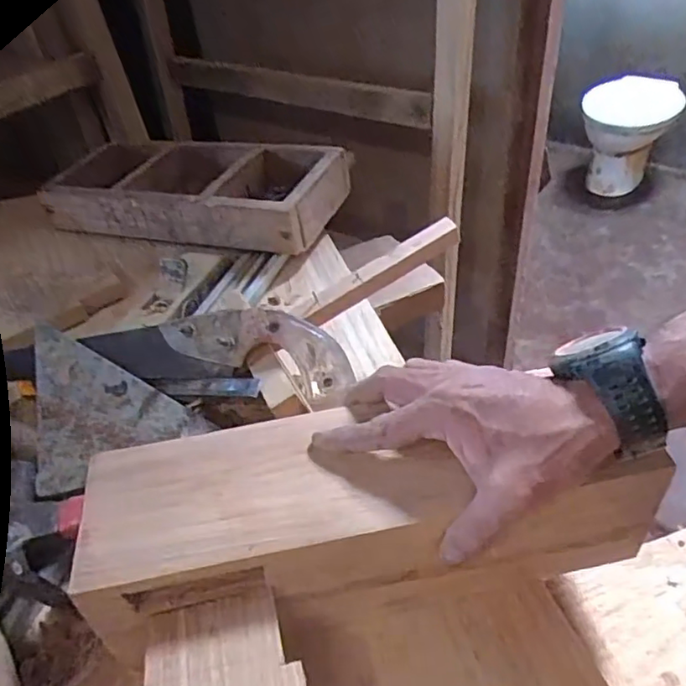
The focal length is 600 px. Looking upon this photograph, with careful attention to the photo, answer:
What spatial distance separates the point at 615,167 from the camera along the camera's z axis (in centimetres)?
205.7

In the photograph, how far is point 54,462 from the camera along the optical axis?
18.78 inches

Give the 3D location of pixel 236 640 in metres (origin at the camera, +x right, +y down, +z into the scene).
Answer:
(-0.059, 0.166, 0.334)

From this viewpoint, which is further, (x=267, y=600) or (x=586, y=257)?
(x=586, y=257)

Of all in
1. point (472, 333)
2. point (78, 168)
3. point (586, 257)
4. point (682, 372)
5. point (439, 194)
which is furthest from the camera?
point (586, 257)

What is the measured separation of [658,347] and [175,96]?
1.138 metres

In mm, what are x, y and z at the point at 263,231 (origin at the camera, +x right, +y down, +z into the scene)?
(-90, -127, 682)

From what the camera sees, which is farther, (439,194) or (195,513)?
(439,194)

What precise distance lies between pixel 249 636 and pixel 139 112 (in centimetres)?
103.3

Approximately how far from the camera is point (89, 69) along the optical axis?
103.1 centimetres

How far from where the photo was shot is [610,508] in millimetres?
378

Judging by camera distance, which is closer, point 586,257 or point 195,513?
point 195,513

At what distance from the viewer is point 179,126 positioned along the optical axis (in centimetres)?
130.0

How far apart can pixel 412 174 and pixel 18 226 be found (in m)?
0.731

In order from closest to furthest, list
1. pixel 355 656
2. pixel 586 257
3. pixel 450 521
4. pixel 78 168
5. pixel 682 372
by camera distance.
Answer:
pixel 682 372
pixel 450 521
pixel 355 656
pixel 78 168
pixel 586 257

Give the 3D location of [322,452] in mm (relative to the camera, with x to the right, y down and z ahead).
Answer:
(-13, 70, 386)

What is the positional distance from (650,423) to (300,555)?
0.674 ft

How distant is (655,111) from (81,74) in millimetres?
2082

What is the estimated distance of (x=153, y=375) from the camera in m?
0.520

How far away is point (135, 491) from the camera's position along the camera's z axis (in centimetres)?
37.5

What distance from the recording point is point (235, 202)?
2.249 feet

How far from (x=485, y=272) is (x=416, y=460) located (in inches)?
33.67

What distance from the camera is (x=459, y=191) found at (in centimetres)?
104.3
